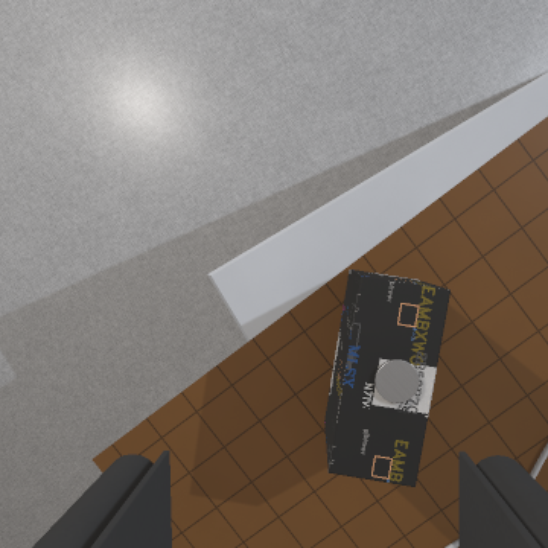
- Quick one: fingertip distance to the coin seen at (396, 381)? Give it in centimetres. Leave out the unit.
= 10.8
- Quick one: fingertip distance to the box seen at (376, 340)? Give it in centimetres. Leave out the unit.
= 10.8
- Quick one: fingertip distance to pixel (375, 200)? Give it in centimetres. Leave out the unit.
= 18.6
